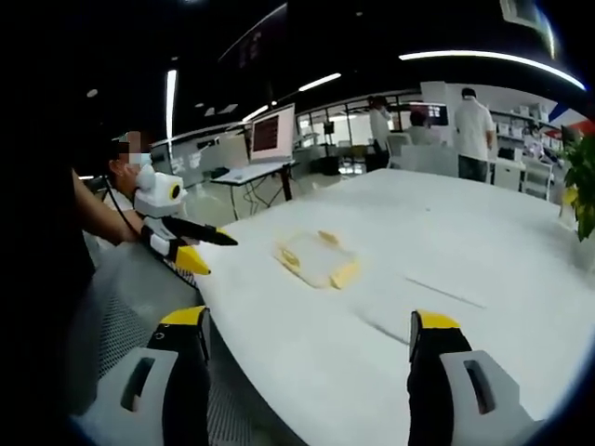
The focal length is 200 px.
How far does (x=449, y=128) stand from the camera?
2181mm

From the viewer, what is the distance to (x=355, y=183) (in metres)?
0.901

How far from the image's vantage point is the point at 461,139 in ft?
6.251

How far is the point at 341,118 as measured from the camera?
4738mm

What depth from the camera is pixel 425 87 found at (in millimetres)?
3221

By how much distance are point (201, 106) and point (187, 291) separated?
528.3 centimetres

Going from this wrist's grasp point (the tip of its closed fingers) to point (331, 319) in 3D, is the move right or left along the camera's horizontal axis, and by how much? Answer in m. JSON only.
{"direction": "right", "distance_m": 0.025}

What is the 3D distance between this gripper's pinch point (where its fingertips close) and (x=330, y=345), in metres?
0.122

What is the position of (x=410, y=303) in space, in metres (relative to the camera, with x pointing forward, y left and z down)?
(0.239, -0.152, 0.111)

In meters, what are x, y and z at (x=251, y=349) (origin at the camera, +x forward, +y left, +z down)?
(0.213, 0.069, 0.160)

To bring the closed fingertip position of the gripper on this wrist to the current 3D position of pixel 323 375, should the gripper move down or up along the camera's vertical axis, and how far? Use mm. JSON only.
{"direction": "down", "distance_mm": 109}

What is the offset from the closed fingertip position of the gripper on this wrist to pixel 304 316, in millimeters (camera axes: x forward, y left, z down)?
(131, 12, 72)

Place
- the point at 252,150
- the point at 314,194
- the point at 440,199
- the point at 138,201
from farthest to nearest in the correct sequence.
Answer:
the point at 252,150
the point at 314,194
the point at 440,199
the point at 138,201

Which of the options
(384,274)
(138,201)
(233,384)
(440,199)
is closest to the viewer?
(233,384)

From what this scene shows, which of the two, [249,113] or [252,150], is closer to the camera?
[252,150]

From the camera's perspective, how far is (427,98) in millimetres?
3307

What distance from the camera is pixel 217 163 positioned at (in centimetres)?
459.0

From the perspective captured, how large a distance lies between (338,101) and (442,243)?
5543 millimetres

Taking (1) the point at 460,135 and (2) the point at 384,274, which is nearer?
(2) the point at 384,274

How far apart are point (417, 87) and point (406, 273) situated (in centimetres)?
556.3

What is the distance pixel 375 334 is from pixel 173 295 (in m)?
0.374

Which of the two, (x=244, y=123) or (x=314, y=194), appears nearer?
(x=314, y=194)

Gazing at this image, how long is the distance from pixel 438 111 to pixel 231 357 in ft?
11.550

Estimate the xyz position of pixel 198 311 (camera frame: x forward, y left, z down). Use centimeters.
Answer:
(9.6, 6.3, 5.0)

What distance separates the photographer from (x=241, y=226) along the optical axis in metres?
0.618

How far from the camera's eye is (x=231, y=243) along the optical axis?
0.338m

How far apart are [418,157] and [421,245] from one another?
3.905 ft
